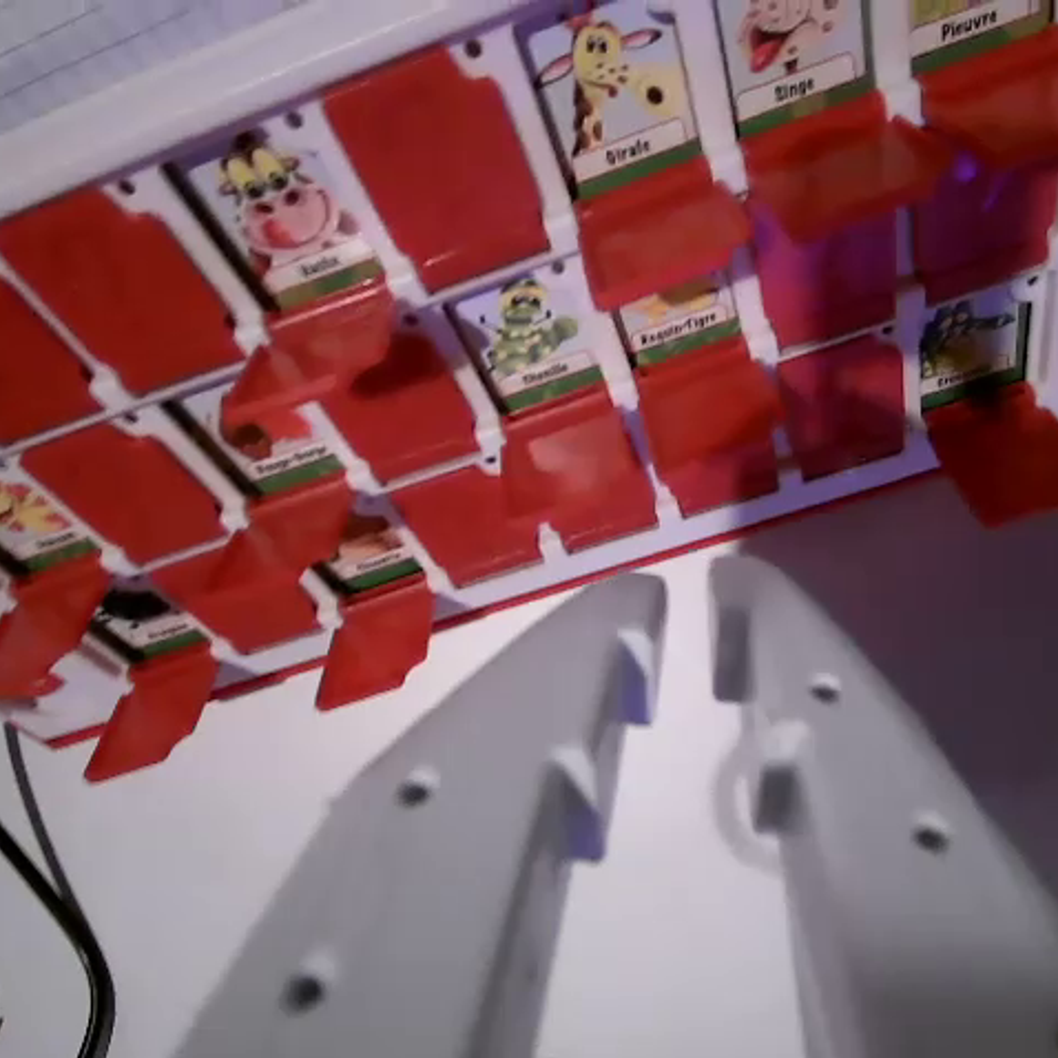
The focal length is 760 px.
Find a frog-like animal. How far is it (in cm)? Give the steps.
Location: (532, 335)
Opposite edges: (489, 361), (545, 305)
Size in pixels = √((545 − 489)² + (361 − 305)²) = 79 px
Real size ≈ 1.8 cm
Depth = focal length × real size / size in pixels = 760 × 1.8 / 79 = 17.3 cm
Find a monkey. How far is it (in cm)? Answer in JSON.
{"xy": [795, 38], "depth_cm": 12.8}
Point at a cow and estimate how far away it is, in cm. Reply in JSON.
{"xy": [275, 213], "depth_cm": 13.8}
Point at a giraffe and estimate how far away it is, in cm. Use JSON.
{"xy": [614, 85], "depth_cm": 13.0}
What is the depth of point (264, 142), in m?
0.130
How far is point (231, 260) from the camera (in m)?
0.139
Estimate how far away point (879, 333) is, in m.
0.164
